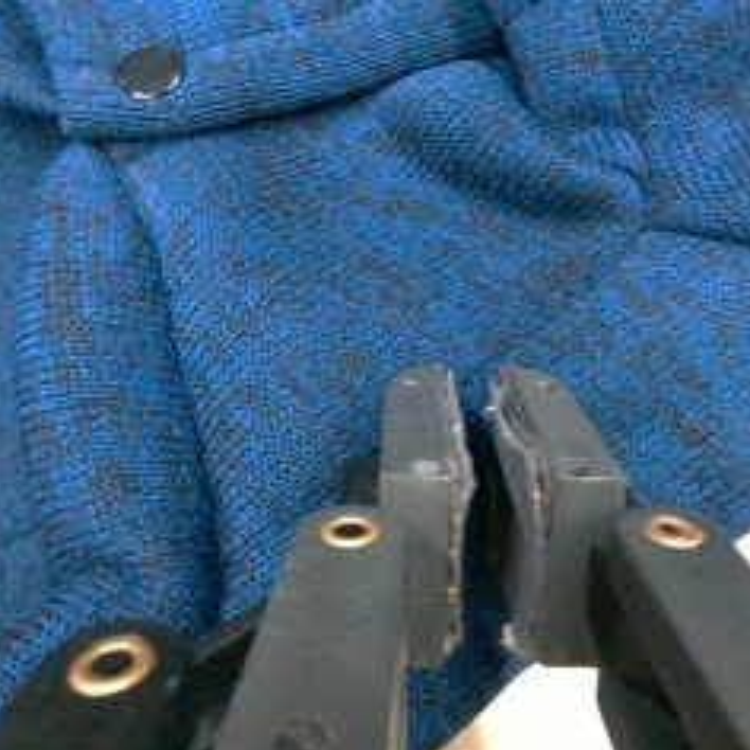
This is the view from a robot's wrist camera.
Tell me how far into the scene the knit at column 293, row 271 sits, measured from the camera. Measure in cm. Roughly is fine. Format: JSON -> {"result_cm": 15}
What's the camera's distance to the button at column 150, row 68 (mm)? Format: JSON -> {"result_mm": 161}
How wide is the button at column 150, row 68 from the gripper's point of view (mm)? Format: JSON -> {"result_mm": 17}
